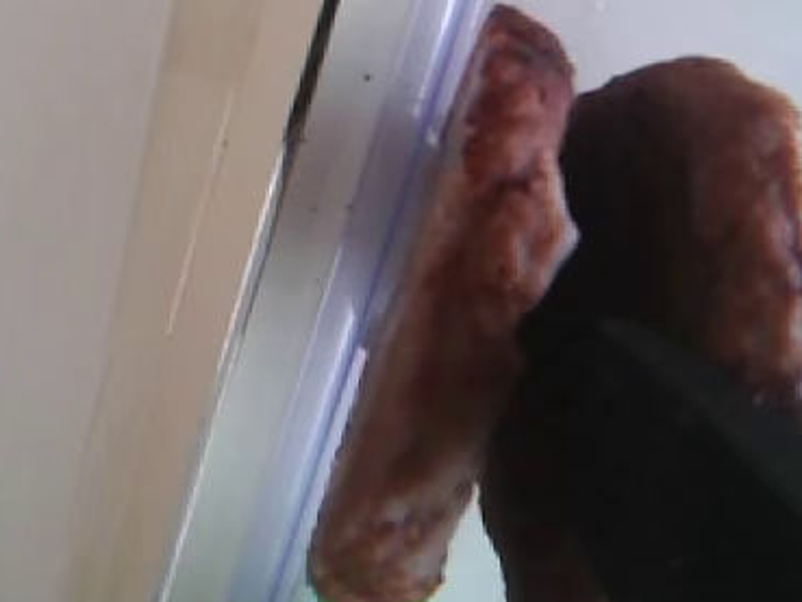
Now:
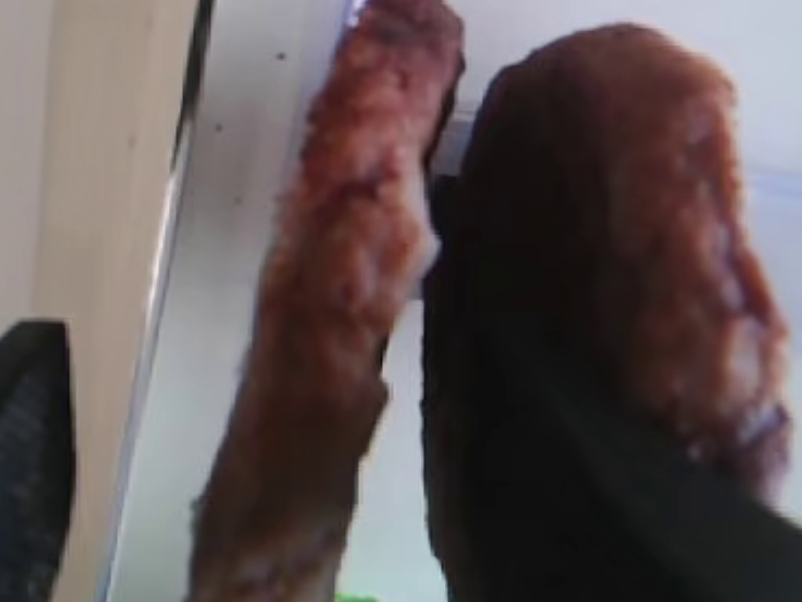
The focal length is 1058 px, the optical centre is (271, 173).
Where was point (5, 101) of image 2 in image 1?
[114, 100]
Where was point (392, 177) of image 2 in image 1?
[541, 175]
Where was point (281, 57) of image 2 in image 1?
[367, 78]
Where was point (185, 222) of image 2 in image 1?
[265, 224]
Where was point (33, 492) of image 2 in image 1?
on the gripper
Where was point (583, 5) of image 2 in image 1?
[646, 49]
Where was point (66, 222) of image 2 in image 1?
[157, 217]
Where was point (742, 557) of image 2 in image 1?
on the gripper
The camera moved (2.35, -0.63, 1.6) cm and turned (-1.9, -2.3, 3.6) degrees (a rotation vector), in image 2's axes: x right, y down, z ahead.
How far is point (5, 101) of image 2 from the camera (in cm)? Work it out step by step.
Same point in image 1: (114, 100)
Lens distortion: small
With the camera's turn undone = (114, 100) rotated by (1.9, 2.3, -3.6) degrees = (151, 74)
Shift in x = 151 - 5 = 146 px
Pixels from centre = 151 - 271 = -120 px
Depth = (focal length · move right - pixels from centre · move ahead) / shift = (1058 · 2.35 - (-120) · 1.6) / 146 = (2486.3 - (-192)) / 146 = 2678.3 / 146 = 18.3 cm
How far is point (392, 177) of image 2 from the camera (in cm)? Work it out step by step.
Same point in image 1: (541, 175)
Lens distortion: small
With the camera's turn undone = (541, 175) rotated by (1.9, 2.3, -3.6) degrees = (585, 121)
Shift in x = 585 - 392 = 193 px
Pixels from centre = 585 - 271 = 314 px
Depth = (focal length · move right - pixels from centre · move ahead) / shift = (1058 · 2.35 - 314 · 1.6) / 193 = (2486.3 - 502.4) / 193 = 1983.9 / 193 = 10.3 cm
